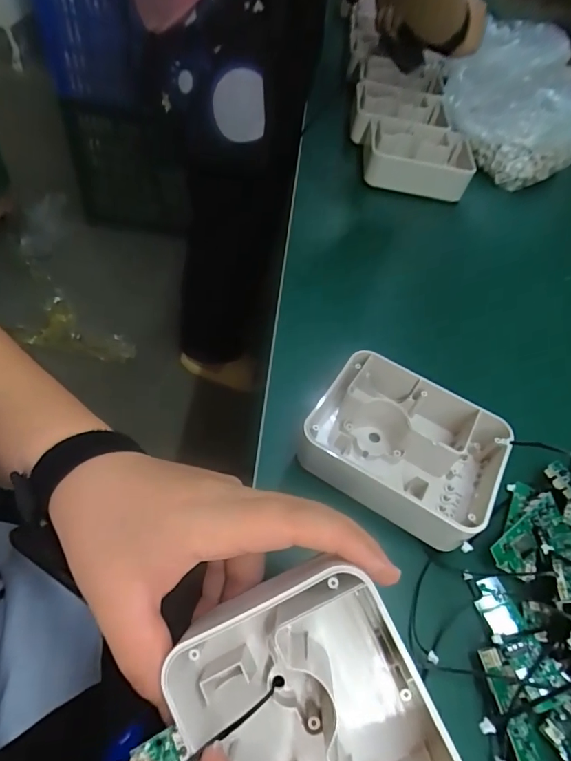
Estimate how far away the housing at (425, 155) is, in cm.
56.3
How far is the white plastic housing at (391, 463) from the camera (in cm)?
32.0
